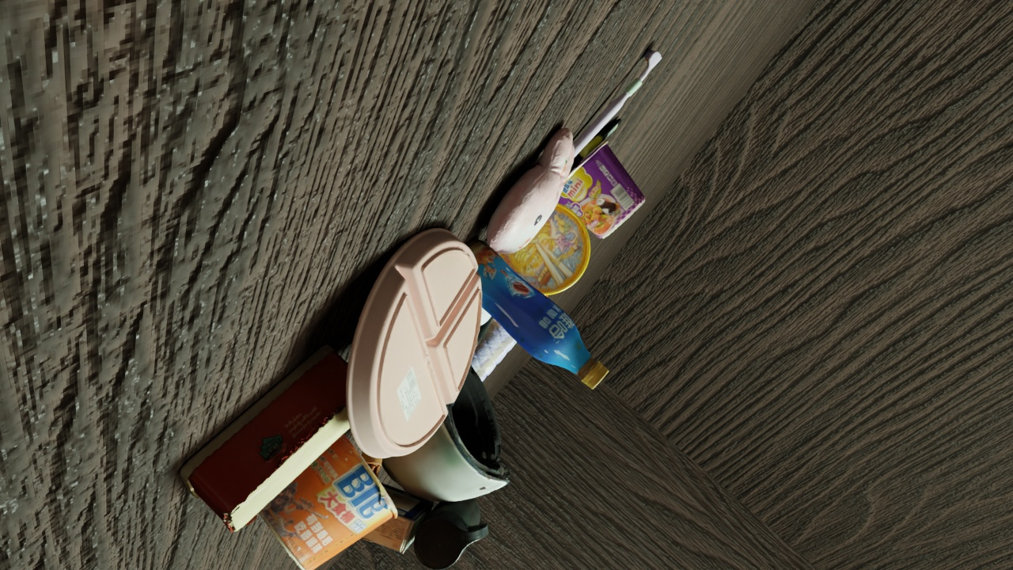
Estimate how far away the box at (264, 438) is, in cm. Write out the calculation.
Edges: (200, 499), (346, 363)
Physical size ≈ 18.2 cm
Size in the image = √((346 - 200)² + (499 - 363)²) = 200 px
Focal length ≈ 730 px
Depth = focal length × physical size / size in the image = 730 × 18.2 / 200 = 66.4 cm
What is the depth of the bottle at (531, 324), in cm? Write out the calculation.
Edges: (472, 249), (608, 370)
Physical size ≈ 21.2 cm
Size in the image = √((608 - 472)² + (370 - 249)²) = 182 px
Depth = focal length × physical size / size in the image = 730 × 21.2 / 182 = 85.0 cm
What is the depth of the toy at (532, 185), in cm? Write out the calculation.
Edges: (573, 137), (490, 248)
Physical size ≈ 15.8 cm
Size in the image = √((573 - 490)² + (248 - 137)²) = 139 px
Depth = focal length × physical size / size in the image = 730 × 15.8 / 139 = 83.0 cm
